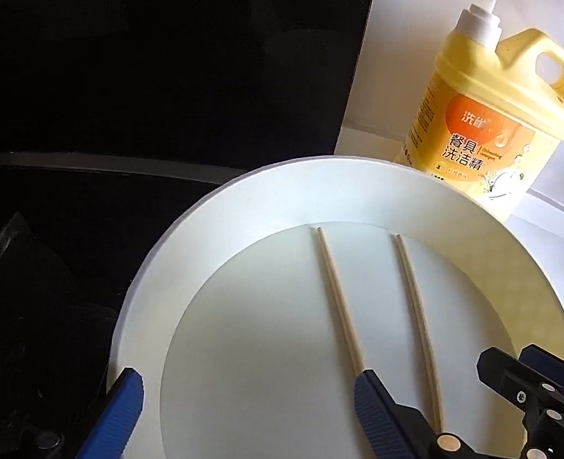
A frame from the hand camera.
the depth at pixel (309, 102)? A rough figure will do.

0.25 m.

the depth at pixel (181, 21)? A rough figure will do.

0.21 m.

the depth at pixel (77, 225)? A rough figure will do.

0.26 m.

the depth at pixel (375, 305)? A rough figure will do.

0.22 m.

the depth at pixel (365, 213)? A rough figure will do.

0.26 m.

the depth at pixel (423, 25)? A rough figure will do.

0.25 m.

